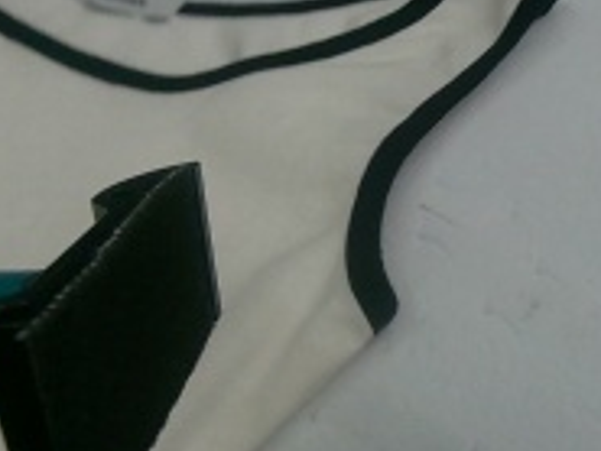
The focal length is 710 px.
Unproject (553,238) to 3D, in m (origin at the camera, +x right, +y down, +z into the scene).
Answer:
(0.072, 0.004, 0.192)

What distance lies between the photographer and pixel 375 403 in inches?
6.60

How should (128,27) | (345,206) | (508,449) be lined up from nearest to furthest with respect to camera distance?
(508,449)
(345,206)
(128,27)

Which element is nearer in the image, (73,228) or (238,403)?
(238,403)

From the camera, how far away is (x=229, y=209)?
212mm

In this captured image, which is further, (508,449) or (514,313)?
(514,313)

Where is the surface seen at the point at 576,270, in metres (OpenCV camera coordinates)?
(0.075, 0.013, 0.184)

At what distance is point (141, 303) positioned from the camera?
0.277 feet

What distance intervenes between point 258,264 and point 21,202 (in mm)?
75

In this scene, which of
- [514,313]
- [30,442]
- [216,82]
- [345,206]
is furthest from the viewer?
[216,82]

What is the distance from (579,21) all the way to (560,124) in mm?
63

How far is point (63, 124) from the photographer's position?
0.244 m

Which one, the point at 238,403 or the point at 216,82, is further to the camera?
the point at 216,82

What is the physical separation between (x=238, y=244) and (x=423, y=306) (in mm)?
55

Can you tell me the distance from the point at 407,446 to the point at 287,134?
0.361 feet

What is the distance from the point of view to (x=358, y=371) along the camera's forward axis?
0.570ft

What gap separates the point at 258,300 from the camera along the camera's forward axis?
190mm

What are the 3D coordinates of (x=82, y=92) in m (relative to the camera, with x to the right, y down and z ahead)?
(-0.071, -0.045, 0.254)

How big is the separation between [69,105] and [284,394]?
133 mm

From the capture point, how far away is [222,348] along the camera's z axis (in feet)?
0.596

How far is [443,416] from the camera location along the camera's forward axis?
0.163 m

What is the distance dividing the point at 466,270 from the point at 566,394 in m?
0.043

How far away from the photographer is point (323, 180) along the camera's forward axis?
0.710 ft
